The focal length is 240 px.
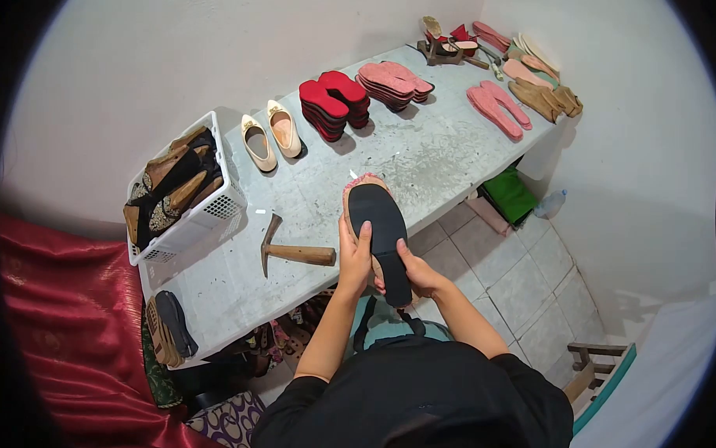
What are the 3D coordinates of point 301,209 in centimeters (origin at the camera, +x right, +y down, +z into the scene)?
(-15.4, -3.9, 65.0)

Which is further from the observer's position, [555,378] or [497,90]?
[555,378]

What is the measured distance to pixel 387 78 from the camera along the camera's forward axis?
67.7 centimetres

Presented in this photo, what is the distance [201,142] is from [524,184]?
1657mm

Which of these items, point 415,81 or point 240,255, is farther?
point 415,81

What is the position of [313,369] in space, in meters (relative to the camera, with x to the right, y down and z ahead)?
(-0.077, 0.243, 0.346)

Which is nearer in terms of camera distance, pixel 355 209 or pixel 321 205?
pixel 355 209

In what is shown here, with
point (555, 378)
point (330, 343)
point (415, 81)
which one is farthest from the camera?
point (555, 378)

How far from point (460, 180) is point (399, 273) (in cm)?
38.5

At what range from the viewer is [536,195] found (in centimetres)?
124.8

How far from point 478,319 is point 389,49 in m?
1.041

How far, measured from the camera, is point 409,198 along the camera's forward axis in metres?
0.630

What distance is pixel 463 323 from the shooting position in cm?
35.4

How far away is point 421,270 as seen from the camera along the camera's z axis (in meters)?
0.365

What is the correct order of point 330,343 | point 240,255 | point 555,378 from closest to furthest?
1. point 330,343
2. point 240,255
3. point 555,378

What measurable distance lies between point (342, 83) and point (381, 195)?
0.458m

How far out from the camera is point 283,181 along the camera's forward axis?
2.266ft

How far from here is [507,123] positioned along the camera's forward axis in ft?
2.095

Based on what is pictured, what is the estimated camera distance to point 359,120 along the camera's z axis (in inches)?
27.47

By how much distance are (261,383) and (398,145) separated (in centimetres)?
134.5

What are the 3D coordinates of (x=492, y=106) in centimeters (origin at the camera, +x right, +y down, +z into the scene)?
(45.9, -40.3, 66.4)

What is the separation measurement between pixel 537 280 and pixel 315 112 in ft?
4.901

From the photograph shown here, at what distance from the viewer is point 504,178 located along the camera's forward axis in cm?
124.8
